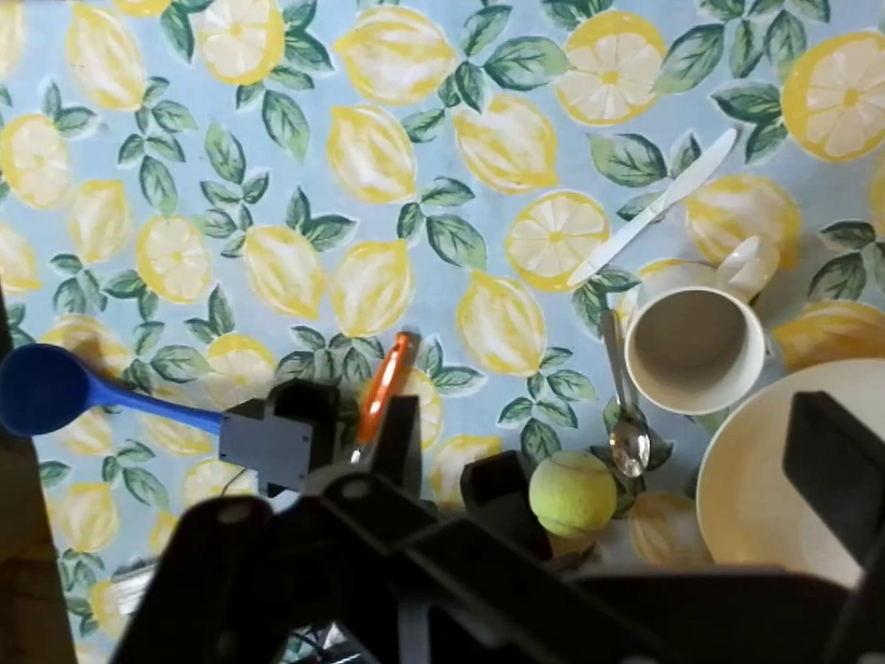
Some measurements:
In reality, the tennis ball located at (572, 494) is 6 centimetres wide.
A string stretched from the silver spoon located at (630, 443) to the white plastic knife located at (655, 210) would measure 18 centimetres.
